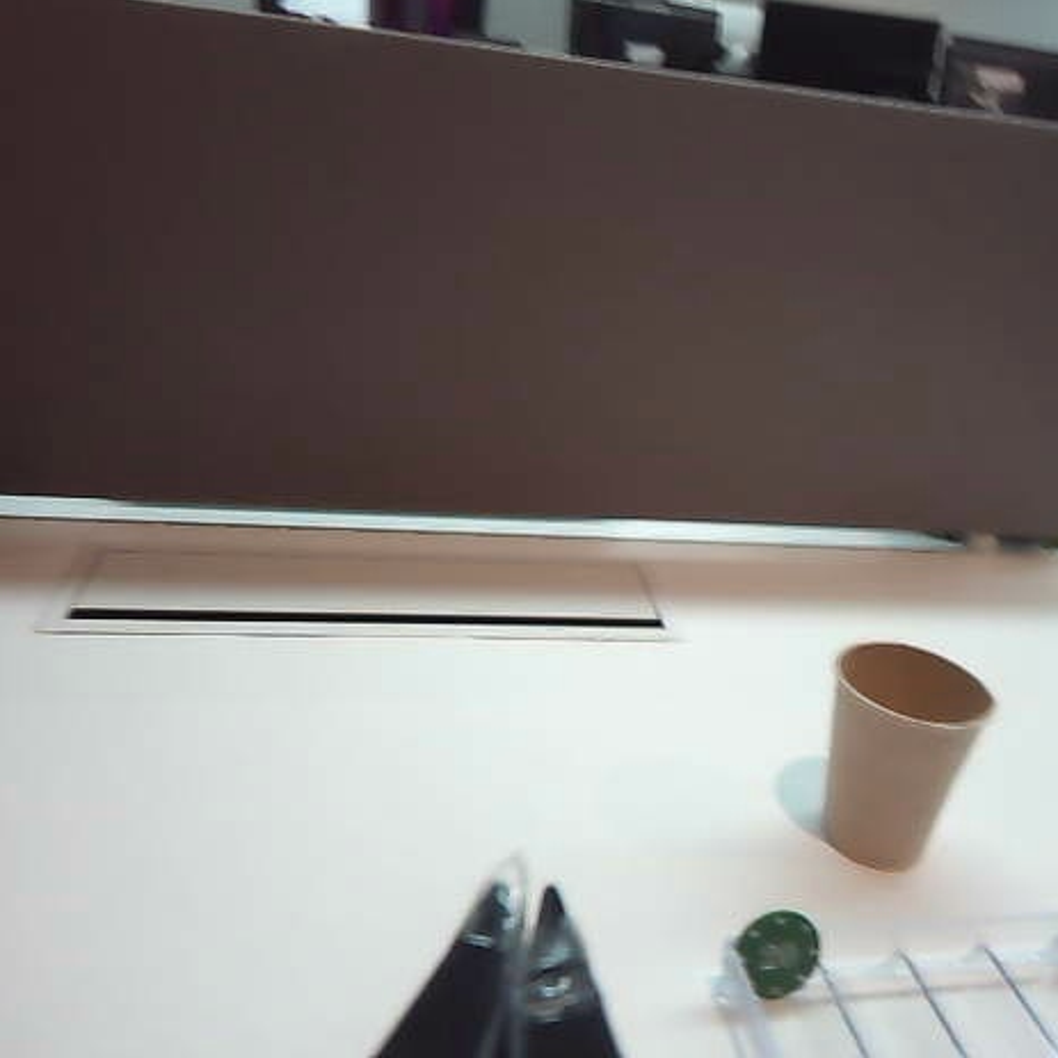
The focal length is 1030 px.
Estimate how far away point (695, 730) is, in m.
0.600
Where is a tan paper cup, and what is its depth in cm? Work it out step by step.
Pixel: (928, 698)
Opposite edges: (834, 847), (930, 655)
Apparent span = sqrt((930 - 834)**2 + (847 - 655)**2) = 215 px
Actual span ~ 10.8 cm
Depth = focal length * actual span / apparent span = 1030 * 10.8 / 215 = 51.7 cm
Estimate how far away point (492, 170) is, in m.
0.682
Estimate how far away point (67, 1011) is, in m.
0.381
